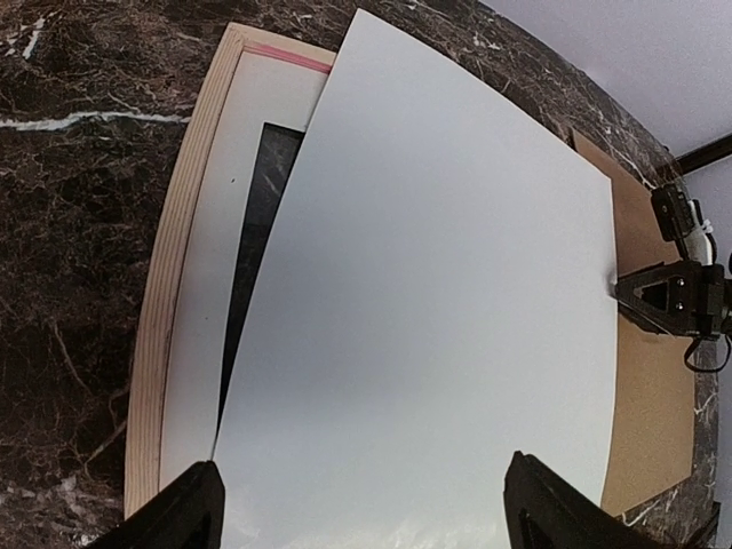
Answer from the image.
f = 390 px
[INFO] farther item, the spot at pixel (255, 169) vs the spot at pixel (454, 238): The spot at pixel (454, 238)
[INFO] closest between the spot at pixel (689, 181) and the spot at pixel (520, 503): The spot at pixel (520, 503)
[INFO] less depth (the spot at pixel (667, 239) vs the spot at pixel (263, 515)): The spot at pixel (263, 515)
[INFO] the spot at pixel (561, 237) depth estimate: 0.300 m
